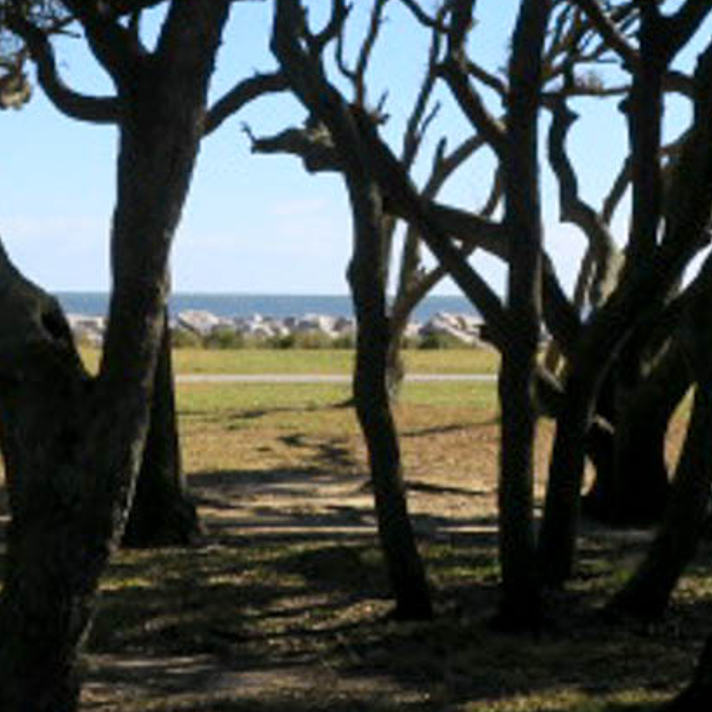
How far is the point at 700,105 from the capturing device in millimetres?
12332

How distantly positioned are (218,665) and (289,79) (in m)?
3.24

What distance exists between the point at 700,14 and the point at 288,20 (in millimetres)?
2545

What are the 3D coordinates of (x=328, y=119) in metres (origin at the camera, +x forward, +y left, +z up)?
(10.61, 0.15, 1.30)

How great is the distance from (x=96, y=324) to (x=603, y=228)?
44707 millimetres

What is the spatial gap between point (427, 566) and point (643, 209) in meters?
3.00

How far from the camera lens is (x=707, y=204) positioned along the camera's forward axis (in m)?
11.4

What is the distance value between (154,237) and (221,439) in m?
16.8

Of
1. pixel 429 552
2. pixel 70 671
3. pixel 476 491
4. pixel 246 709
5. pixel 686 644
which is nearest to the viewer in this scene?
pixel 70 671

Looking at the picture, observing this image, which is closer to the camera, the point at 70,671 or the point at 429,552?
the point at 70,671

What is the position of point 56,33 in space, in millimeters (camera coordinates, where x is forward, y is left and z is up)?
(18375, 2866, 3076)

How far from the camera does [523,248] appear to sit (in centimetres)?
1097

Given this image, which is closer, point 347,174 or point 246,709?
point 246,709

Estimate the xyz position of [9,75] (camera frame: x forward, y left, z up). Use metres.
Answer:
(25.97, 4.68, 3.78)

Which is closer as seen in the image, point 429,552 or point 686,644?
point 686,644

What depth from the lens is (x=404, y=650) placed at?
10.6 metres

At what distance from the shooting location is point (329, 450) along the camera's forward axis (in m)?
22.3

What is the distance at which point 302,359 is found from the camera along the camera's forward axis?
4188 cm

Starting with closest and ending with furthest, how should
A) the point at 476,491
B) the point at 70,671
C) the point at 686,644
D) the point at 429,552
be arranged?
1. the point at 70,671
2. the point at 686,644
3. the point at 429,552
4. the point at 476,491

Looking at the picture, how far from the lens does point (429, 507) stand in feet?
57.6

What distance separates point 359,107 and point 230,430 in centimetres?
928

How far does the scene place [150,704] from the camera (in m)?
9.34

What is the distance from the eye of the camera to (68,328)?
629cm
